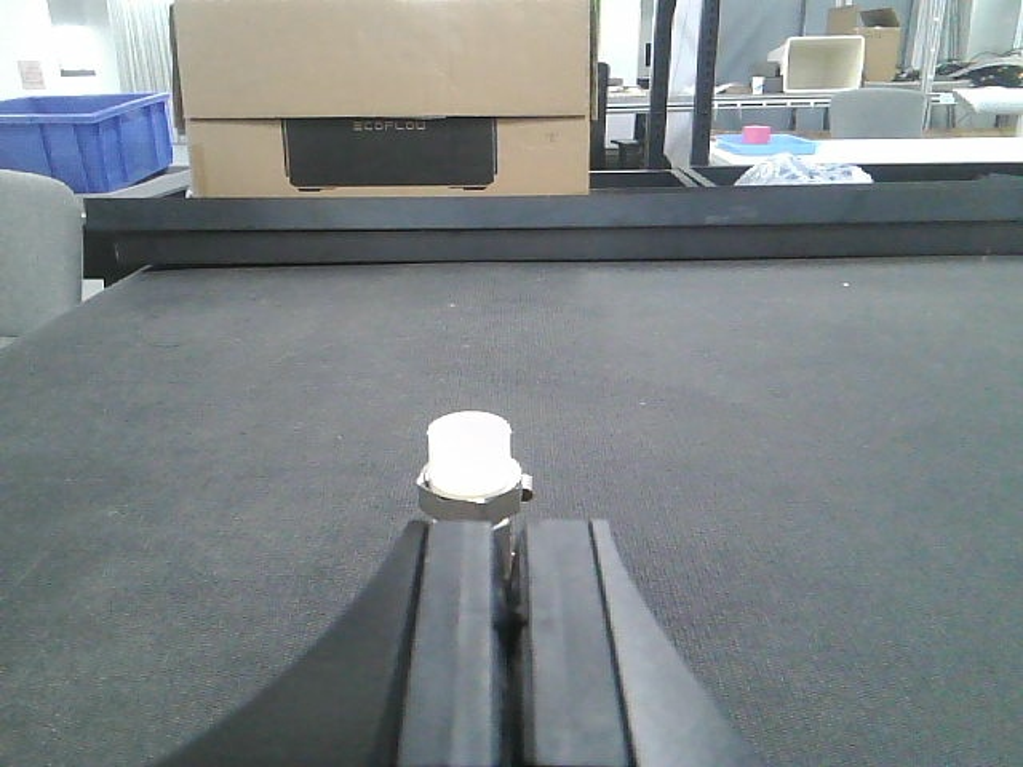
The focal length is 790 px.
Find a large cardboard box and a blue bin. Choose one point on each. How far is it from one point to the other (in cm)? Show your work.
Large cardboard box: pixel (384, 64), depth ≈ 86.1 cm
Blue bin: pixel (80, 136), depth ≈ 125.8 cm
Offset across the image ≈ 53.5 cm
Depth offset = 125.8 − 86.1 = 39.7 cm
Total distance = √(offset across the image² + depth offset²) = √(53.5² + 39.7²) = 66.6 cm
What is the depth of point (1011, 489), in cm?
41.9
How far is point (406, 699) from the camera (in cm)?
7.2
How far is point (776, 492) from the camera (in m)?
0.424
